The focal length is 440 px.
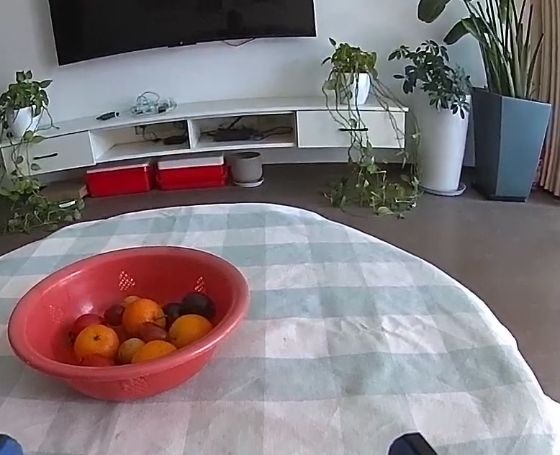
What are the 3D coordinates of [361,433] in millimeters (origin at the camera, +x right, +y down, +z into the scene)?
(60, 136, 274)

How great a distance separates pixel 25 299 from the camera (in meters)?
0.331

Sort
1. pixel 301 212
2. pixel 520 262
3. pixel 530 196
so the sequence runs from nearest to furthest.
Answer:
pixel 301 212 → pixel 520 262 → pixel 530 196

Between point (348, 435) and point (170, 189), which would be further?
point (170, 189)

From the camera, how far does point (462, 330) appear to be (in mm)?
385

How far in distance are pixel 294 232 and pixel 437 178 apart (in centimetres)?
177.4

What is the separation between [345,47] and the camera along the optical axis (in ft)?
6.534

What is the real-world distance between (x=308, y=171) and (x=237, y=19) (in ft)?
3.002

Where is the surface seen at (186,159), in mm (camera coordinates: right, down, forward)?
(-476, -362, 2250)

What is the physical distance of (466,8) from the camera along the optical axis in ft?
6.922

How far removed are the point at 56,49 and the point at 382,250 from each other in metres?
2.290

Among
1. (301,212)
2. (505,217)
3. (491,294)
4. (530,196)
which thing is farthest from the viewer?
(530,196)

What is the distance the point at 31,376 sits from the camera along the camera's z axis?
0.322 m

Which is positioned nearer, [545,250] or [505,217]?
[545,250]

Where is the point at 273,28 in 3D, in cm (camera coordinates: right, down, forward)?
(0.1, -104.0, 213.7)

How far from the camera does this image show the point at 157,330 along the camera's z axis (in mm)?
336

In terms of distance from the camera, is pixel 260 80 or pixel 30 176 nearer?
pixel 30 176

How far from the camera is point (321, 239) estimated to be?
1.850ft

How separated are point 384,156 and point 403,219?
0.403m

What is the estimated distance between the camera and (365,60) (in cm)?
198.0

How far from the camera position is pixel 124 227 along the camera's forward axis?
61.8cm

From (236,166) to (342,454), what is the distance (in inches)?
81.73

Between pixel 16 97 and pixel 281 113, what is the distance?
1.343m
